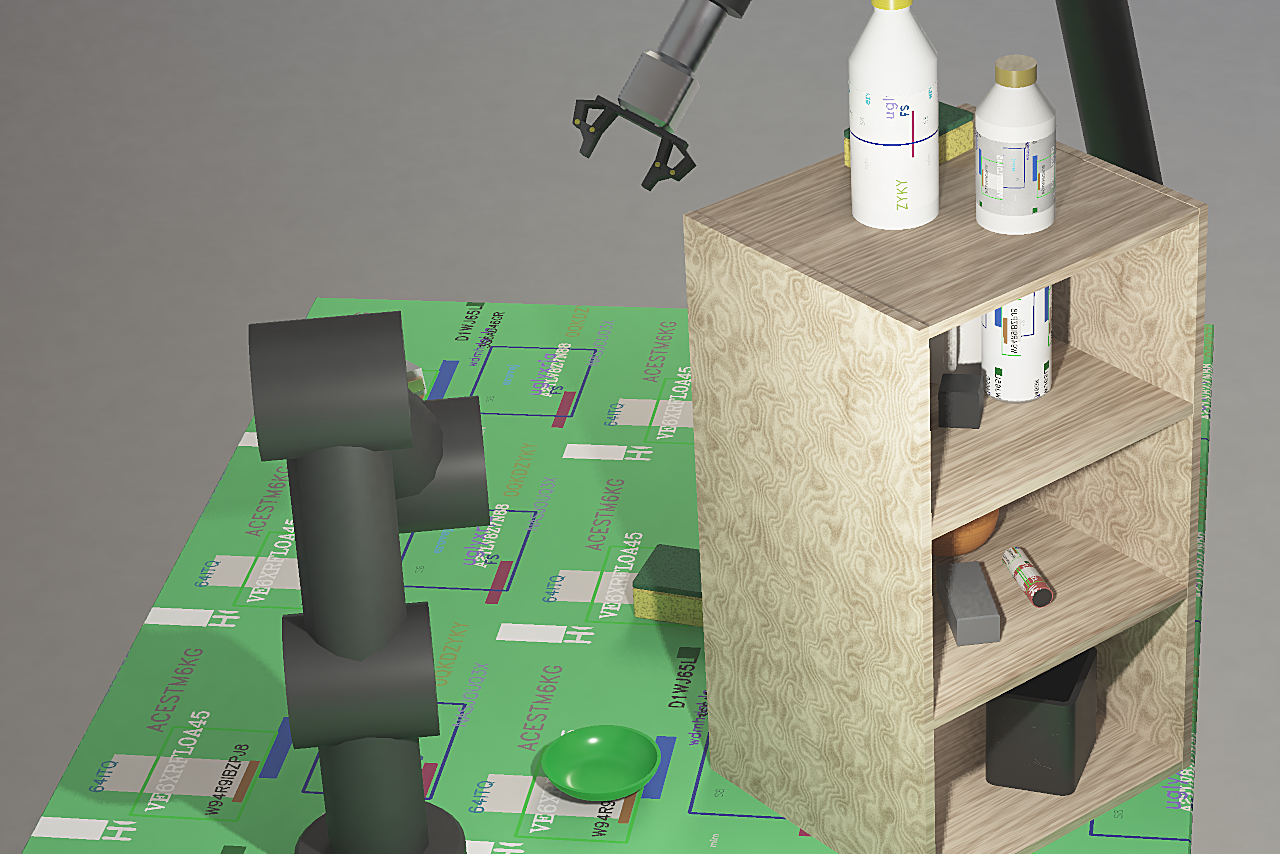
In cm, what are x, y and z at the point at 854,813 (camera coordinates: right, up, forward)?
(16.6, -29.9, 269.3)

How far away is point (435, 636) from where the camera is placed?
9.970 ft

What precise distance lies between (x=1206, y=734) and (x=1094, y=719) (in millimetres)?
1599

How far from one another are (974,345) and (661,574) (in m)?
0.475

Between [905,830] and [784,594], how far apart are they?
201 millimetres

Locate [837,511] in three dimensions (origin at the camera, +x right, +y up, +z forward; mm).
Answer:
(146, -62, 2570)

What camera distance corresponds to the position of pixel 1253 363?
5209mm

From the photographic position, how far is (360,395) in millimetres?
2497

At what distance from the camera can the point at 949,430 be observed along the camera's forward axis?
2.625 m

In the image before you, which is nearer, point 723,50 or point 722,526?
point 722,526

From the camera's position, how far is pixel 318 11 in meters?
6.616

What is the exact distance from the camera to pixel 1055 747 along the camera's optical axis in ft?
9.012

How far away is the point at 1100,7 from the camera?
3.128 meters

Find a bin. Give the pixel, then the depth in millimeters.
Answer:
(1044, 729), 2742 millimeters

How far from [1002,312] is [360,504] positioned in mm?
503

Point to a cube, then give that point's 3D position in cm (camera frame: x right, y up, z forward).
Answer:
[960,401], at (24.1, 1.9, 261.5)

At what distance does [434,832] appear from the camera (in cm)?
272.4

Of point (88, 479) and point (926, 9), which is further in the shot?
point (926, 9)

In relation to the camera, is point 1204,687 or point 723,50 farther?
point 723,50
